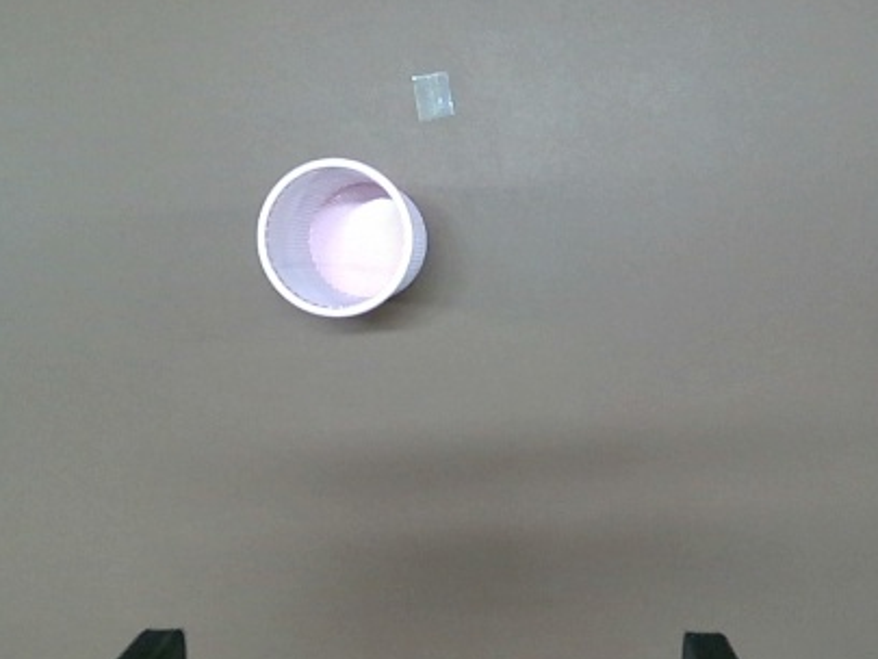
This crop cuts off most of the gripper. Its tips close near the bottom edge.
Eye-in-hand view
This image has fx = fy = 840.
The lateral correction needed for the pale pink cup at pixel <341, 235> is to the left.
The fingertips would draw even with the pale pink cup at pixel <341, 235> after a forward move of 408 millimetres.
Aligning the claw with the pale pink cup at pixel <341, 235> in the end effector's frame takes 90 millimetres left and 93 millimetres up.
